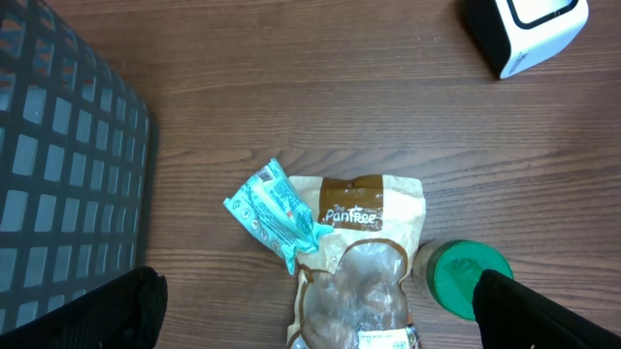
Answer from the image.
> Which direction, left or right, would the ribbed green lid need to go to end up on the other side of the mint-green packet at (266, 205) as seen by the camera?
left
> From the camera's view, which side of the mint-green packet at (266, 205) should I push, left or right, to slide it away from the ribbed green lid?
right
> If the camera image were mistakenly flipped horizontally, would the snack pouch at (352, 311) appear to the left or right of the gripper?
left
